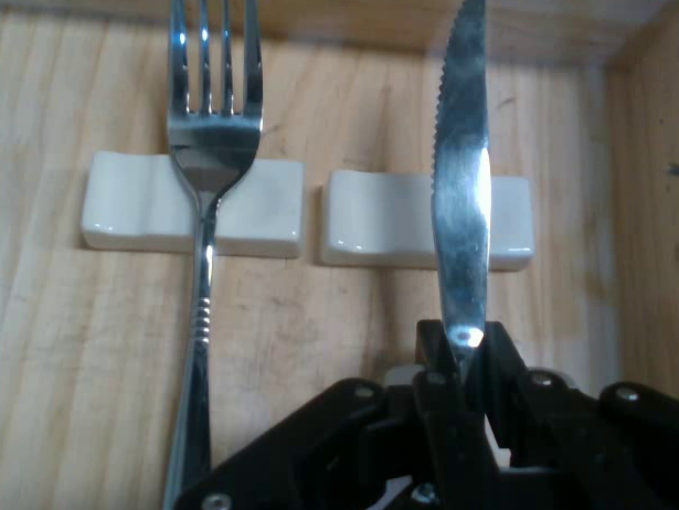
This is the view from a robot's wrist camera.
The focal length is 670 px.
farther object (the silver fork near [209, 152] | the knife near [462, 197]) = The silver fork
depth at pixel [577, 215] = 25.5 cm
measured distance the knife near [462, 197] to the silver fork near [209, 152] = 9.5 cm
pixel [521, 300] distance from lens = 24.3 cm
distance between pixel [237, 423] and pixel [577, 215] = 14.7 cm
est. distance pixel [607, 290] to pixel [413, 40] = 12.3 cm
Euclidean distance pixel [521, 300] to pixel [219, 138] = 12.2 cm
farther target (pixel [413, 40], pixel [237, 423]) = Pixel [413, 40]
